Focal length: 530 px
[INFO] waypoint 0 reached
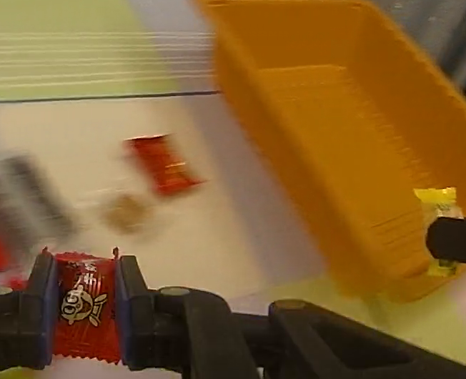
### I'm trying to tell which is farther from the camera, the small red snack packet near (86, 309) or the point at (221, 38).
point at (221, 38)

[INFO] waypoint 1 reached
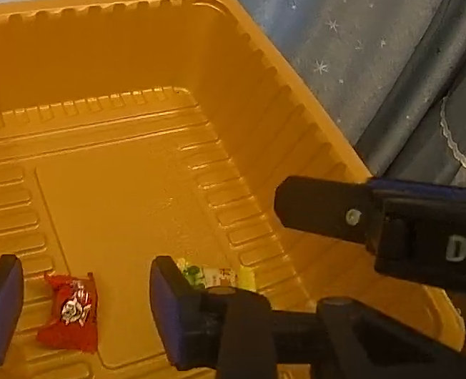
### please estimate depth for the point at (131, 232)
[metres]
0.292

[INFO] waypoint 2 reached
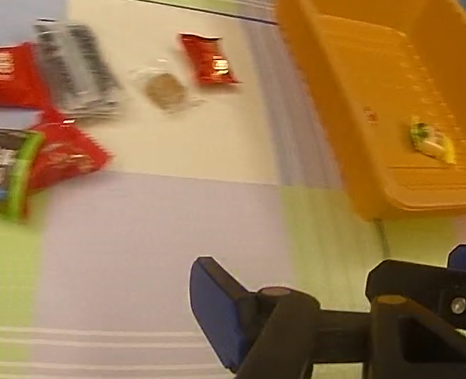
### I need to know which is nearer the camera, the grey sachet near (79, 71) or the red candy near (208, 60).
grey sachet

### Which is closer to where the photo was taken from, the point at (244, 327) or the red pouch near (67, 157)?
point at (244, 327)

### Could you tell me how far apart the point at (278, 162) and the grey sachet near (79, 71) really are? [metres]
0.144

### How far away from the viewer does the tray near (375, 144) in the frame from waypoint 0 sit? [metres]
0.466

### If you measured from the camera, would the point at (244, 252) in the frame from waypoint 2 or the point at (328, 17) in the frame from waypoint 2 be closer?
point at (244, 252) in the frame from waypoint 2

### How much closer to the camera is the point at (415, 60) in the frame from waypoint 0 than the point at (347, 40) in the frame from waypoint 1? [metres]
0.722

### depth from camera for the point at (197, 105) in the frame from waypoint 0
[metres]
0.415

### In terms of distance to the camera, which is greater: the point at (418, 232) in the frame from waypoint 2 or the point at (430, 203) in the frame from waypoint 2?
point at (418, 232) in the frame from waypoint 2

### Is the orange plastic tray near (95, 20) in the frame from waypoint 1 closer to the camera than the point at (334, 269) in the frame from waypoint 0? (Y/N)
Y

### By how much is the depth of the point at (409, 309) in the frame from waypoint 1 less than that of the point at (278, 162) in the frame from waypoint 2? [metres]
0.109

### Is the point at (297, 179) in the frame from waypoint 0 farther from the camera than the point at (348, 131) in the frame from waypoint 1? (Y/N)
N

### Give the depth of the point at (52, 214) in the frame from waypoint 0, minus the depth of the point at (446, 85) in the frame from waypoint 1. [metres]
-0.937

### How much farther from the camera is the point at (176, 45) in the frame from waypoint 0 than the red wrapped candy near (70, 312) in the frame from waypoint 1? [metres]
0.223

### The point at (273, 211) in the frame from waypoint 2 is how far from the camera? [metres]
0.336

